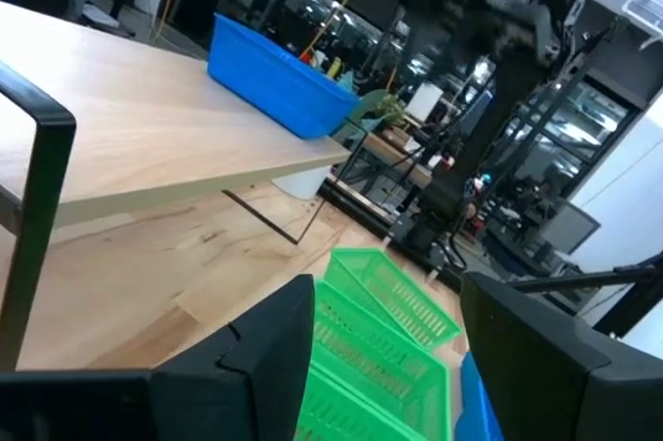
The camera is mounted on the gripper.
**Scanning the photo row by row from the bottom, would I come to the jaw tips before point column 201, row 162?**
Yep.

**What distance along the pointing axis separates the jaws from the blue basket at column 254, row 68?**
32.9 cm forward.

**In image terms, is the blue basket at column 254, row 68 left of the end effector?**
yep

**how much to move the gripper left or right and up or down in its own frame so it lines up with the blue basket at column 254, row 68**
The gripper should go 10.7 cm left and 6.3 cm up.

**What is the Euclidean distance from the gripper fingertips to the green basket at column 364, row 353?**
Around 29.4 cm, I'd say.

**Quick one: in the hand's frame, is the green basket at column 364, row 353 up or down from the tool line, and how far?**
Shift 19.4 cm down.

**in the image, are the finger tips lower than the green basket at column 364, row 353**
Nope.

